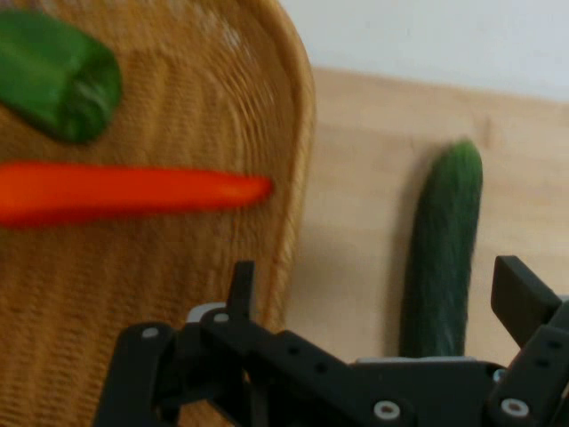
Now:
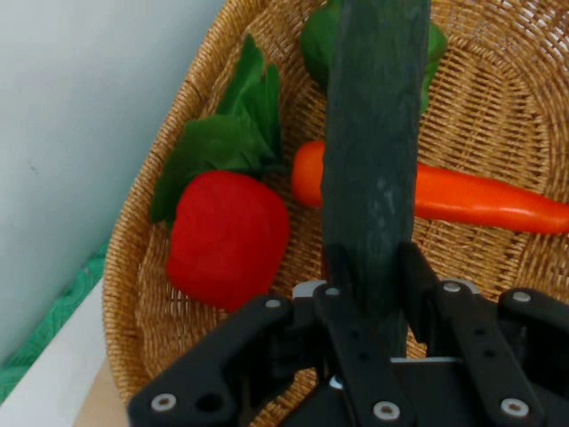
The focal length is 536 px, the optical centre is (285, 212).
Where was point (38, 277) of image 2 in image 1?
out of view
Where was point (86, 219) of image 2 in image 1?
out of view
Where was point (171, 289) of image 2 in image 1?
out of view
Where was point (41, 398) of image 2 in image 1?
out of view
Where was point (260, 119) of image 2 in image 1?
out of view
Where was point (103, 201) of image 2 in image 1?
out of view
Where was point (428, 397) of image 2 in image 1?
on the gripper
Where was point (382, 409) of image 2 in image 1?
on the gripper
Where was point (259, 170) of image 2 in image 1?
out of view
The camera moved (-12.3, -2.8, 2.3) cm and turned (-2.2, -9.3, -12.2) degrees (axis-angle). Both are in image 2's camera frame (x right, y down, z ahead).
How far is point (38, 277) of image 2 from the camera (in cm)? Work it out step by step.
Same point in image 1: out of view, so can't triangulate
Depth by eye ≈ 57.2 cm
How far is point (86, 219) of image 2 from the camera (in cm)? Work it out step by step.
Same point in image 1: out of view, so can't triangulate
Depth by eye ≈ 58.7 cm
